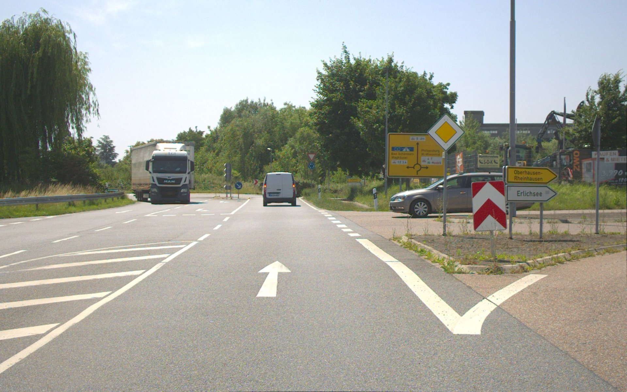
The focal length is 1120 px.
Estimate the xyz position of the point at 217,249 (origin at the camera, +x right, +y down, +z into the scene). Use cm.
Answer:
(-192, 116, 2287)

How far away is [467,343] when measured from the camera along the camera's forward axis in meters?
10.2

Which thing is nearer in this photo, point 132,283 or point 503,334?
point 503,334

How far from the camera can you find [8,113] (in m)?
77.3

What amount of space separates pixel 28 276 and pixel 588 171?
1527 inches

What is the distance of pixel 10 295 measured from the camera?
14.5 meters

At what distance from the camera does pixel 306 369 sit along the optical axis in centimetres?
901

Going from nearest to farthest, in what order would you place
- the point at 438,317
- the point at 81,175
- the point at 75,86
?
the point at 438,317, the point at 81,175, the point at 75,86

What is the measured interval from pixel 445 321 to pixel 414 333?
901mm

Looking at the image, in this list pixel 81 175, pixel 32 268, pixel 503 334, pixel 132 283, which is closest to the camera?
pixel 503 334

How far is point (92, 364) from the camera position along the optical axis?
9237 millimetres

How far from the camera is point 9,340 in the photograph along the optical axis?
1056 centimetres

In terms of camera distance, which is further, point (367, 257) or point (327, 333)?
point (367, 257)

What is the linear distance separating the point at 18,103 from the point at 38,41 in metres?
4.52

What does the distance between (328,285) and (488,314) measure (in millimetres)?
3549

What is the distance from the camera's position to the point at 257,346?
33.1ft

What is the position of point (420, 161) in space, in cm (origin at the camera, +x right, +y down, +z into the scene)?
(592, -168, 6098)

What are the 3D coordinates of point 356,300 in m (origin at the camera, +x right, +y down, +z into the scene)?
(0.55, 1.30, 13.62)

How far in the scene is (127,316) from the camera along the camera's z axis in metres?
12.2

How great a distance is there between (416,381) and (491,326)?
3.04 meters

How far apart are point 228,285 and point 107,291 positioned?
5.36 ft

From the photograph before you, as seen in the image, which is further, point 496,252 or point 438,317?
point 496,252

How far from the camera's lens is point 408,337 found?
1052 centimetres
